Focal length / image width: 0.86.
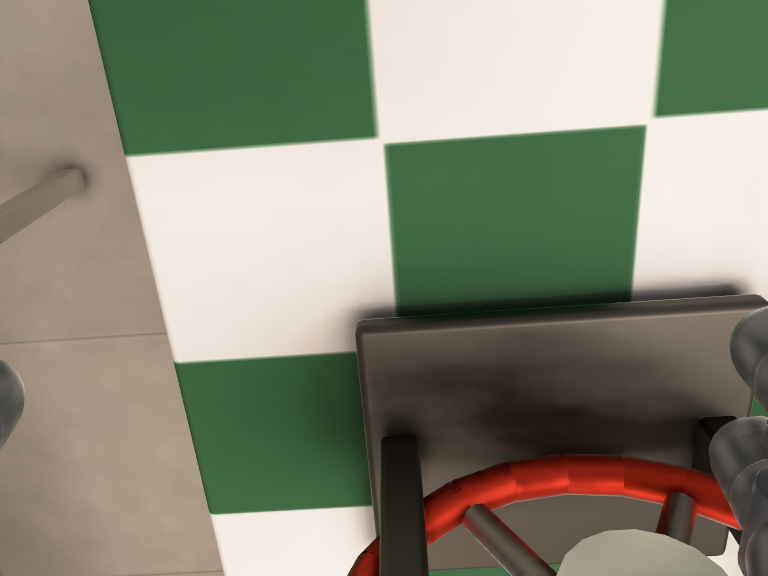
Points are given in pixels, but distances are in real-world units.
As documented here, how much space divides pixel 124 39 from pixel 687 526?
0.36 m

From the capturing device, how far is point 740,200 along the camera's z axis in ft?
1.13

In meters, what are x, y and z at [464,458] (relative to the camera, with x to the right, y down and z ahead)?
(0.047, 0.099, 0.386)

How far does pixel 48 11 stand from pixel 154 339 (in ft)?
1.87

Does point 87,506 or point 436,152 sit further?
point 87,506

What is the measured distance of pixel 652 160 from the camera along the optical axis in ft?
1.11

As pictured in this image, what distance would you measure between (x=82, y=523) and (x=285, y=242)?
132.8cm

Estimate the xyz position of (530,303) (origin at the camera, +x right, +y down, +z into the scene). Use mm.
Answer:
(82, 9, 370)

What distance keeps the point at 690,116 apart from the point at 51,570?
1620 millimetres

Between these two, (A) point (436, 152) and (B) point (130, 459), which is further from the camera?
(B) point (130, 459)

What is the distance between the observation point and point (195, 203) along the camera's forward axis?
1.138 ft

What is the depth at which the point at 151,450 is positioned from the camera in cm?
134.1

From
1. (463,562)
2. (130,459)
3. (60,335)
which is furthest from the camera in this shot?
(130,459)

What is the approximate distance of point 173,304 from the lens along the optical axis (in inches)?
14.61

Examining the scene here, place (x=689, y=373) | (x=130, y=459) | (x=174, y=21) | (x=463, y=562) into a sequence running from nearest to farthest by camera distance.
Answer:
(x=174, y=21)
(x=689, y=373)
(x=463, y=562)
(x=130, y=459)

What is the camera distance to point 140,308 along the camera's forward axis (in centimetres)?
120.8

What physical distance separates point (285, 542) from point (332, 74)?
0.993 ft

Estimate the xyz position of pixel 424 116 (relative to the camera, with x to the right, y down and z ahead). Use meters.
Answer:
(0.020, -0.085, 0.328)

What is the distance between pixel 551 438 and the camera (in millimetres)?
380

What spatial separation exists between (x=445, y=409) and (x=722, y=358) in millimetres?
152

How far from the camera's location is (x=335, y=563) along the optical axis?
1.483ft

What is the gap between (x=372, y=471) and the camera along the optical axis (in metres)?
0.39

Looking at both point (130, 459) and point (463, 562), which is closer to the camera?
point (463, 562)
